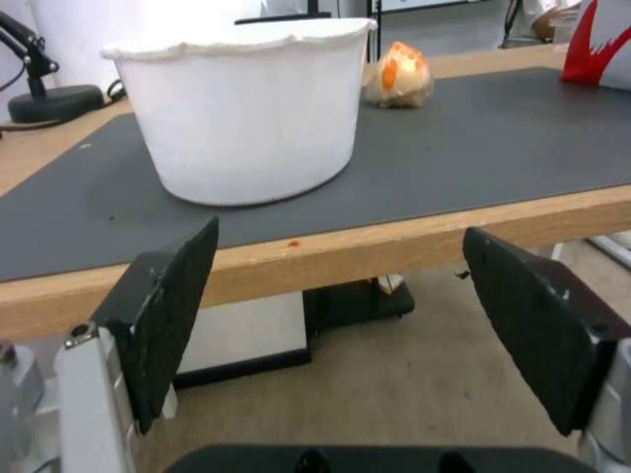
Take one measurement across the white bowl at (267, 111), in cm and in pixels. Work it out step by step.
True span ≈ 18.0 cm
Opposite edges: (141, 128), (358, 99)
Span in the image = √((358 - 141)² + (128 - 99)²) = 219 px
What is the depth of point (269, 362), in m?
1.141
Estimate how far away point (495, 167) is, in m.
0.290
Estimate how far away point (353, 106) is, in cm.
28.1
